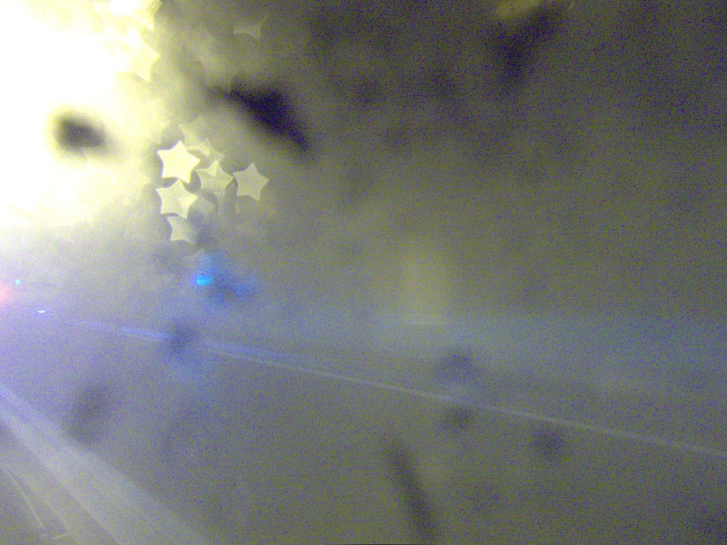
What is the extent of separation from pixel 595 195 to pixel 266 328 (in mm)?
7630

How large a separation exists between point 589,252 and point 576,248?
0.18 m

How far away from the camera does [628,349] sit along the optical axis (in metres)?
5.47

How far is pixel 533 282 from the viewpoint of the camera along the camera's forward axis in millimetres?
6436

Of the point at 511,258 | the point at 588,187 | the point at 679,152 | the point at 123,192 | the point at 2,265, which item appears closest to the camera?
the point at 679,152

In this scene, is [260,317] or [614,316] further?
[260,317]

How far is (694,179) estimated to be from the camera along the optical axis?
5.10 metres

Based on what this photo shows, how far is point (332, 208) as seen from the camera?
9.34 m

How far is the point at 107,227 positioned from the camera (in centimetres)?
1833

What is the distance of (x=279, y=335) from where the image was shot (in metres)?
10.2

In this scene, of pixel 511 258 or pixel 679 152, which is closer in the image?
pixel 679 152

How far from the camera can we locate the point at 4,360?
8.70 metres

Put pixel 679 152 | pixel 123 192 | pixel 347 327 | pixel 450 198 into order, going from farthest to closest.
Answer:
pixel 123 192
pixel 347 327
pixel 450 198
pixel 679 152

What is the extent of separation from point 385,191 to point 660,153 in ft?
14.4

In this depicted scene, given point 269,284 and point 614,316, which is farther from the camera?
point 269,284

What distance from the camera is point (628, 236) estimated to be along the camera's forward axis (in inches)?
221

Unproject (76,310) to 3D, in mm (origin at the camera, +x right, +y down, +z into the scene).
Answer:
(-12789, 1663, 20850)

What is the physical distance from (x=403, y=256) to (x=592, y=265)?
3247mm

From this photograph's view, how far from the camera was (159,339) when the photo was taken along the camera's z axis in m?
11.3

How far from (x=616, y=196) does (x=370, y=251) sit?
438 centimetres

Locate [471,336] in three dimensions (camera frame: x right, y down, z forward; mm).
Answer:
(1689, 971, 7009)

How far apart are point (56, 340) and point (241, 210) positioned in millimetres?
5492

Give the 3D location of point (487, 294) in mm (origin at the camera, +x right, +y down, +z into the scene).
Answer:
(1913, 320, 6898)
